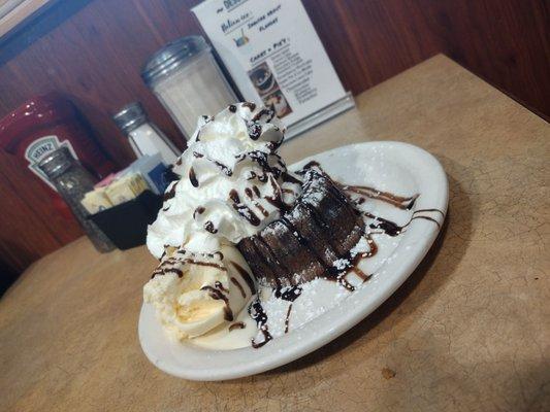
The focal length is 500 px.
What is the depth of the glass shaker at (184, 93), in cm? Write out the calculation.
Endpoints: (165, 45), (215, 114)
Physical size: about 7.5 cm
Apparent size = sqrt((215 - 165)^2 + (114 - 45)^2) = 85 px
Depth = focal length * physical size / apparent size = 500 * 7.5 / 85 = 44.1 cm
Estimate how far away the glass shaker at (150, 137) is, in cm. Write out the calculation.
Endpoints: (123, 107), (171, 164)
Physical size: about 7.2 cm
Apparent size = sqrt((171 - 123)^2 + (164 - 107)^2) = 75 px
Depth = focal length * physical size / apparent size = 500 * 7.2 / 75 = 48.0 cm
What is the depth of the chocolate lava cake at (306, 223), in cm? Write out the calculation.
Endpoints: (342, 190), (261, 282)
Physical size: about 7.3 cm
Apparent size = sqrt((342 - 261)^2 + (282 - 190)^2) = 123 px
Depth = focal length * physical size / apparent size = 500 * 7.3 / 123 = 29.7 cm
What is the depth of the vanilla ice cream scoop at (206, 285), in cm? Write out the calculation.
Endpoints: (143, 291), (256, 291)
Physical size: about 6.4 cm
Apparent size = 256 - 143 = 113 px
Depth = focal length * physical size / apparent size = 500 * 6.4 / 113 = 28.3 cm
